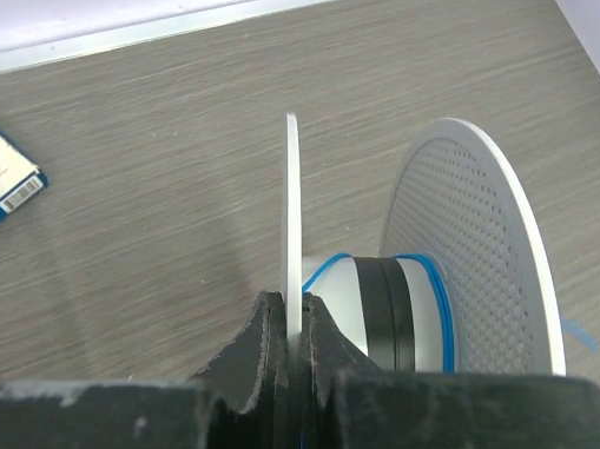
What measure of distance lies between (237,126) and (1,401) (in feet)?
1.55

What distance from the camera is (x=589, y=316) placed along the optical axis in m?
0.50

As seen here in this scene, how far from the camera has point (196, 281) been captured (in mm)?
431

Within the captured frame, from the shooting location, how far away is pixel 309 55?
1.755 ft

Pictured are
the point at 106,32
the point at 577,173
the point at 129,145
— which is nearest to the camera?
the point at 129,145

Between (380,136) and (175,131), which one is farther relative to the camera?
(380,136)

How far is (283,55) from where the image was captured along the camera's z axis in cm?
52.8

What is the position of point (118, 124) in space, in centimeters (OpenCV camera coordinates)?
(-18.1, -9.9, 46.5)

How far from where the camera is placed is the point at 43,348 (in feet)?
1.27

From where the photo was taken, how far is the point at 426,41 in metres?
0.58

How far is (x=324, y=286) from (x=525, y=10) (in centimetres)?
62.5

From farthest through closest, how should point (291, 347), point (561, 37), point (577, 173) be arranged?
point (561, 37) → point (577, 173) → point (291, 347)

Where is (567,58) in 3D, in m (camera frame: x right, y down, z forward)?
(0.355, -0.220, 0.616)

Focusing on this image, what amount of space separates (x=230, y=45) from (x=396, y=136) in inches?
8.26

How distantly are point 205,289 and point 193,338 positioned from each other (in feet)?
0.15

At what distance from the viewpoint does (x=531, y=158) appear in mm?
553

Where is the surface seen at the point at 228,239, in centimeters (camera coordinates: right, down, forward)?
(-7.0, 1.5, 44.9)

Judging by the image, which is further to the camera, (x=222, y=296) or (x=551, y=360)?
(x=222, y=296)

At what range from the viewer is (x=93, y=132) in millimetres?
457

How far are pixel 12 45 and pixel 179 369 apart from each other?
1.218 ft

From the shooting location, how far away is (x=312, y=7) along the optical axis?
559 millimetres

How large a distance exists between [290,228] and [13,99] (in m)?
0.45

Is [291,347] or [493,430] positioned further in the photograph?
[291,347]
